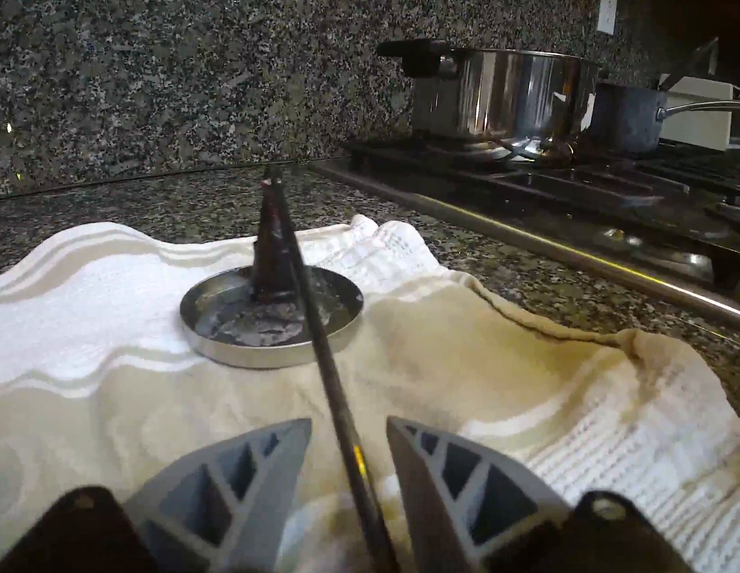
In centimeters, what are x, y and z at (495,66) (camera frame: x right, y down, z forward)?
(12.0, -20.8, 41.1)

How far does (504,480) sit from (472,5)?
0.766 metres

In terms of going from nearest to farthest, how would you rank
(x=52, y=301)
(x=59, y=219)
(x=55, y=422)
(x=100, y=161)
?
(x=55, y=422)
(x=52, y=301)
(x=59, y=219)
(x=100, y=161)

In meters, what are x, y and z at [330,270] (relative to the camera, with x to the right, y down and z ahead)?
(-0.020, -0.009, 0.232)

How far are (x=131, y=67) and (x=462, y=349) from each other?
1.524ft

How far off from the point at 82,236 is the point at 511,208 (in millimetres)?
308

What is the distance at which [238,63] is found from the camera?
50.1 centimetres

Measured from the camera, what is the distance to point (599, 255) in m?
0.288

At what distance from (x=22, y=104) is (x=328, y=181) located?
32.8cm

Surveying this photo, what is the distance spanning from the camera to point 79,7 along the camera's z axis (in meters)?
0.382

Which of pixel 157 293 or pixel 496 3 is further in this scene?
pixel 496 3

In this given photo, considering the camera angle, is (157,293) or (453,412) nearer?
(453,412)

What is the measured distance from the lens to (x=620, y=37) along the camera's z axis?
940 mm

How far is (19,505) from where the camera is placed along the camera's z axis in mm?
98

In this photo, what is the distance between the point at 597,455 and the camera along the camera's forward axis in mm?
128

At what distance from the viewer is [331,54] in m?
0.565

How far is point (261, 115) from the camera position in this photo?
0.540 metres
